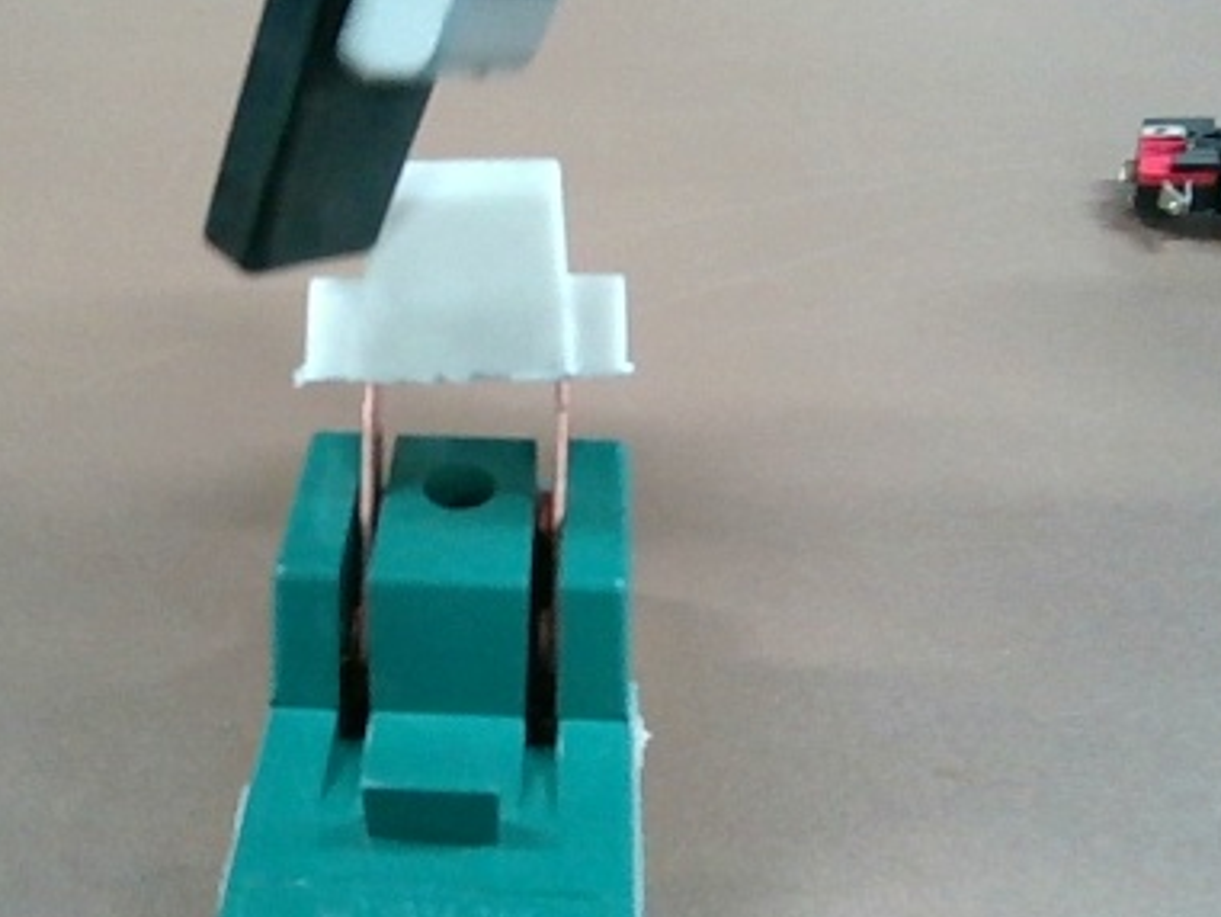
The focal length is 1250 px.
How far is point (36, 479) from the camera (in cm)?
22.7
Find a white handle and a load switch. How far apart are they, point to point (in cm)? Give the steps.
White handle: at (463, 290), depth ~ 16.5 cm
Load switch: at (431, 883), depth ~ 12.8 cm
Offset in the image plane ~ 6.9 cm
Depth offset = 16.5 - 12.8 = 3.7 cm
Straight-line distance = sqrt(offset in the image plane**2 + depth offset**2) = sqrt(6.9**2 + 3.7**2) = 7.8 cm
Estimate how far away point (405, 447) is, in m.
0.158
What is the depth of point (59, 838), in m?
0.170
